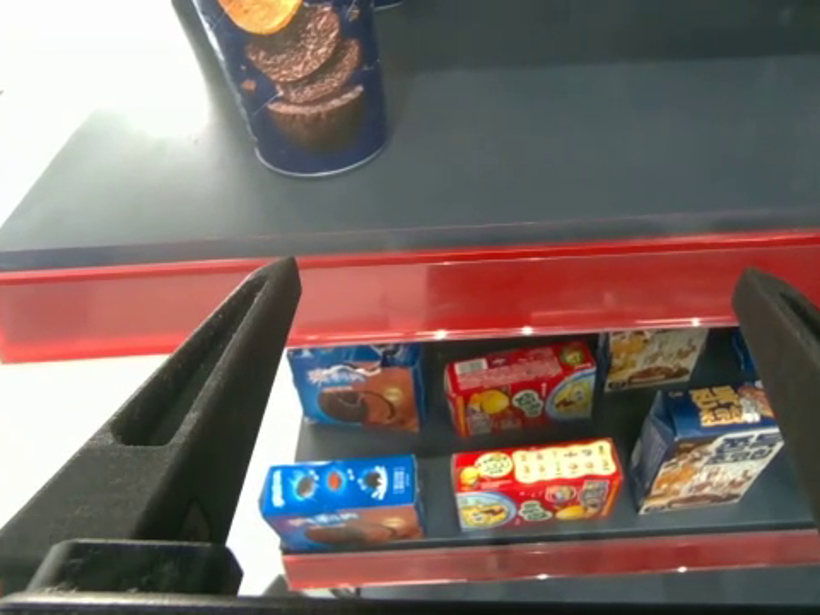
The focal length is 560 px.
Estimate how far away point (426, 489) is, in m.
0.552
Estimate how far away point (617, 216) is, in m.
0.228
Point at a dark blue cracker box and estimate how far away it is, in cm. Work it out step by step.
Position in the image: (337, 504)
Opposite edges: (262, 510), (417, 498)
Span in pixels = sqrt((417 - 262)**2 + (510 - 498)**2) = 155 px
Actual span ~ 13.2 cm
Distance = focal length * actual span / span in pixels = 560 * 13.2 / 155 = 47.7 cm
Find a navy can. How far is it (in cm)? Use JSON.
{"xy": [294, 45], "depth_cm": 21.2}
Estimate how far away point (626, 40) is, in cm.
33.5
